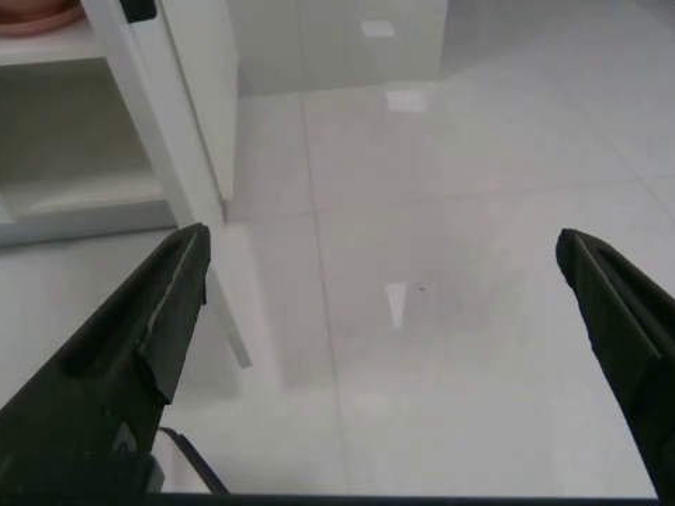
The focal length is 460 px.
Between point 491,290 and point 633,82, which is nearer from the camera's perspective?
point 491,290

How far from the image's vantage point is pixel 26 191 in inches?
34.91

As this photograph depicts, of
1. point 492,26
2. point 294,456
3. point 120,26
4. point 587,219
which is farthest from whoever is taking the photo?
point 492,26

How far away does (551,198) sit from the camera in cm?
98.9

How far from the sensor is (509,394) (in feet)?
2.372

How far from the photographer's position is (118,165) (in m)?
0.922

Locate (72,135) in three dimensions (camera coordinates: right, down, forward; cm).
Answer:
(-56.2, -24.9, 99.1)

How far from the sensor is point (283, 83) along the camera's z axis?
1.262 metres

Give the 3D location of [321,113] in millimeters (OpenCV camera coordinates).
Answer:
(-43, -371, 1225)

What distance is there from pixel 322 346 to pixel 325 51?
803 mm

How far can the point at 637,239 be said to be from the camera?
2.988 ft

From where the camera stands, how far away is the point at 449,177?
41.04 inches

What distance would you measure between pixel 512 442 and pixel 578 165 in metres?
0.687

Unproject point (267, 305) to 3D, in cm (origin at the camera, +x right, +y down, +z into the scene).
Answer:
(-12.7, 9.7, 84.7)

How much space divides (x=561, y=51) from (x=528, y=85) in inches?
9.48

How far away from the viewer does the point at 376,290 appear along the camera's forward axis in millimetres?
859

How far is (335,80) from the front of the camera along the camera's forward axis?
1.271 m

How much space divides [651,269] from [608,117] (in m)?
0.501

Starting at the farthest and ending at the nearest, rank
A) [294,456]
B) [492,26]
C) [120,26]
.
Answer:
[492,26] > [294,456] > [120,26]

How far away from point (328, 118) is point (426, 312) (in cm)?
62.3

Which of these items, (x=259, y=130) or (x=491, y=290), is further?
(x=259, y=130)

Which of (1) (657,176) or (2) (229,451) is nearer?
(2) (229,451)

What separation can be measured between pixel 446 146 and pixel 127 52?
906 mm
